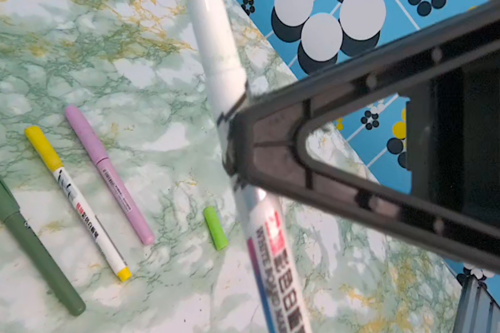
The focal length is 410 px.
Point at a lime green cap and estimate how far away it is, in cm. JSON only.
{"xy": [216, 228], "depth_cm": 39.6}
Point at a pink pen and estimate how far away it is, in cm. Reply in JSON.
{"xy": [109, 175], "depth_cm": 35.6}
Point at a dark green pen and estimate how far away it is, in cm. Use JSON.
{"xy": [20, 229], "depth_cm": 28.7}
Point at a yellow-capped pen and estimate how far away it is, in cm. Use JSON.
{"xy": [78, 203], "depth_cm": 32.4}
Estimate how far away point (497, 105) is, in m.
0.10
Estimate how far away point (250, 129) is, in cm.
8.4
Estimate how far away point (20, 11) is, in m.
0.41
